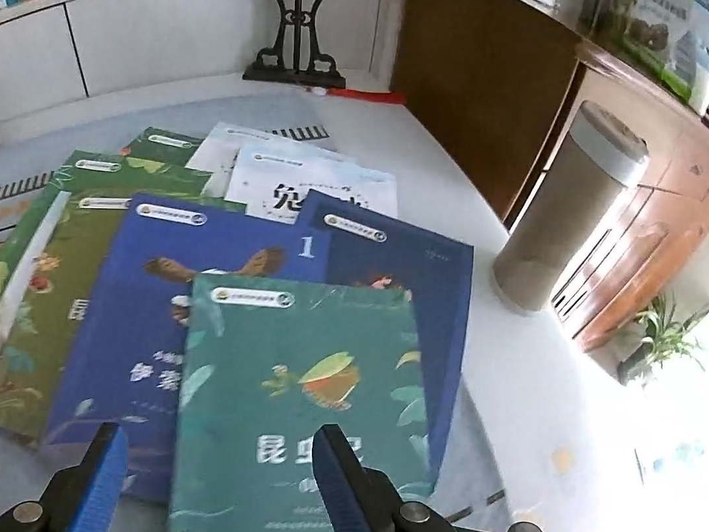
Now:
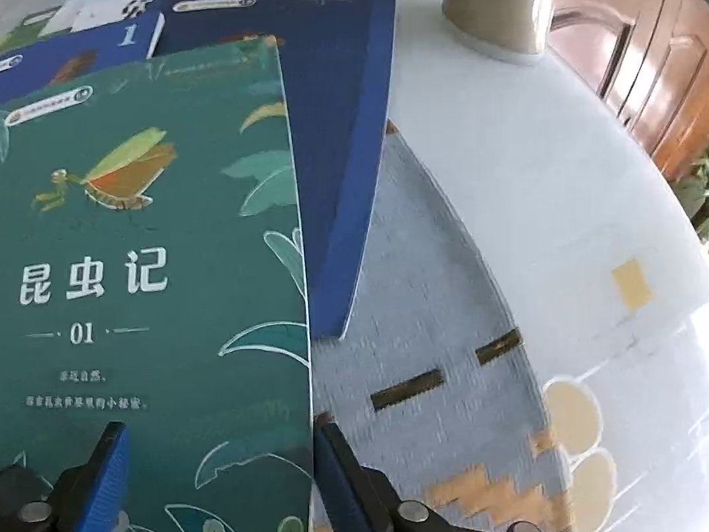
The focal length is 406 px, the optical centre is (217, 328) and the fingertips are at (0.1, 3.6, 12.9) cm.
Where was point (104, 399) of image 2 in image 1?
[326, 523]
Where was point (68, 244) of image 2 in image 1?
[295, 426]
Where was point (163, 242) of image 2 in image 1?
[359, 434]
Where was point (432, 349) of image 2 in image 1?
[468, 496]
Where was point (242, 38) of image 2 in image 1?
[382, 277]
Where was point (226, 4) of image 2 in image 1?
[365, 234]
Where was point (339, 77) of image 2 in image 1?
[441, 330]
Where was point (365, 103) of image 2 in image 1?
[453, 352]
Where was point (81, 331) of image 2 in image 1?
[309, 484]
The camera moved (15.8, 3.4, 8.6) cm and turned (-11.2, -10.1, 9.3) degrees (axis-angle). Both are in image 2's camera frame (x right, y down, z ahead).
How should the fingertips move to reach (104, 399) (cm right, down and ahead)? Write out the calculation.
Match in image 1: (326, 523)
Lens distortion: too large to triangulate
Depth by eye ~ 13.5 cm
Right of the camera ~ -3.9 cm
Down from the camera ~ 2.5 cm
Offset = (right, down, depth) - fingertips = (-3.9, 2.5, 13.5) - (0.1, 3.6, 12.9) = (-4.0, -1.1, 0.6) cm
Between the fingers? maybe
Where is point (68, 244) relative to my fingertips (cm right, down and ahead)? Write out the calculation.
Match in image 1: (295, 426)
Lens distortion: small
With the camera's turn undone = (295, 426) rotated by (11.2, 10.1, -9.3) degrees = (379, 328)
Disparity in x = 379 - 68 = 311 px
Pixels from centre = 379 - 217 = 162 px
Depth = (focal length * move right - pixels from centre * move ahead) / disparity = (406 * 15.8 - 162 * 8.6) / 311 = (6414.8 - 1393.2) / 311 = 5021.6 / 311 = 16.1 cm
Right of the camera ~ -6.3 cm
Down from the camera ~ -3.6 cm
Offset = (right, down, depth) - fingertips = (-6.3, -3.6, 16.1) - (0.1, 3.6, 12.9) = (-6.4, -7.2, 3.2) cm
Between the fingers? no
